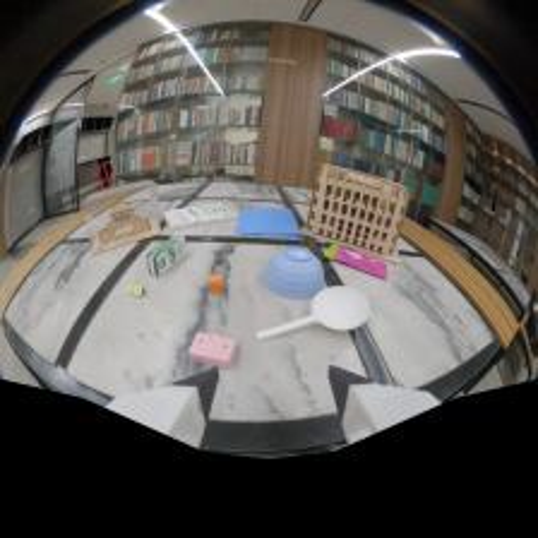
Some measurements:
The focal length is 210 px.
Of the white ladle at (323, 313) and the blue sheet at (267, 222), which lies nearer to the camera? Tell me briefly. Looks like the white ladle.
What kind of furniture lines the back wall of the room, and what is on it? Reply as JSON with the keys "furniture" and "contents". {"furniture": "bookshelves", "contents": "books"}
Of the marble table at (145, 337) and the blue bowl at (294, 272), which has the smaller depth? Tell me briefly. Pretty sure it's the marble table.
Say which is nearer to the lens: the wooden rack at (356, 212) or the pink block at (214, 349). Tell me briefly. It looks like the pink block is nearer.
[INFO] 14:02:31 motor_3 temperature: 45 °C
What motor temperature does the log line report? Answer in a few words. 45 °C
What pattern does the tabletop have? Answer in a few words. White marble with grey veins
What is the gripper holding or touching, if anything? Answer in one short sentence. The gripper isn't holding anything; its jaws are open and empty.
